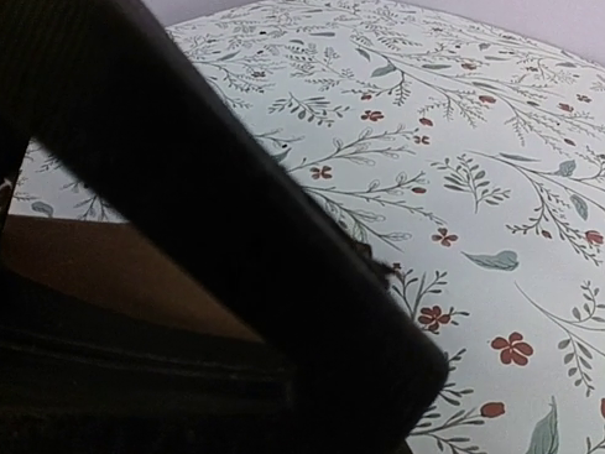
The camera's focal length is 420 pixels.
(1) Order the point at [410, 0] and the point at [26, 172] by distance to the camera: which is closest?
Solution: point at [26, 172]
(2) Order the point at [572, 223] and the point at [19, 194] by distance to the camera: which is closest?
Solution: point at [572, 223]
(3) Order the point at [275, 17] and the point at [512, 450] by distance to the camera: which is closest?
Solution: point at [512, 450]
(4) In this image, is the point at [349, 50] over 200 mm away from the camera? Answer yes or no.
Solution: Yes.
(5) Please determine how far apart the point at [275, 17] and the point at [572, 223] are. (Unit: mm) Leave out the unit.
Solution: 465
